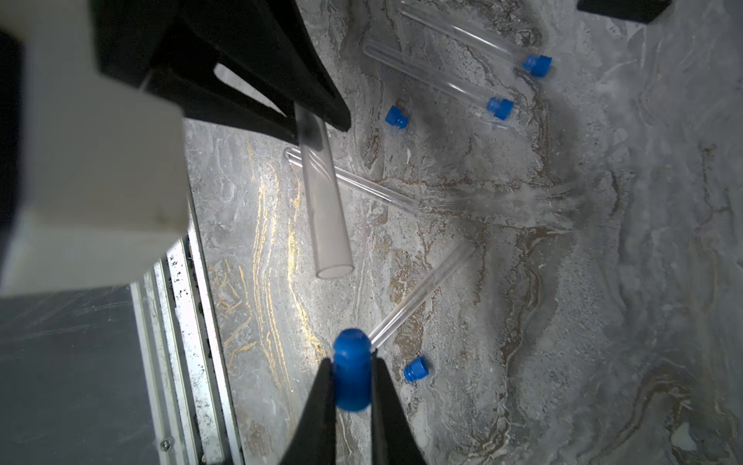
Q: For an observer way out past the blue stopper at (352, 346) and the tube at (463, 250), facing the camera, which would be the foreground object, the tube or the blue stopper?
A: the tube
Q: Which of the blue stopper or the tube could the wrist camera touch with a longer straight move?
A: the tube
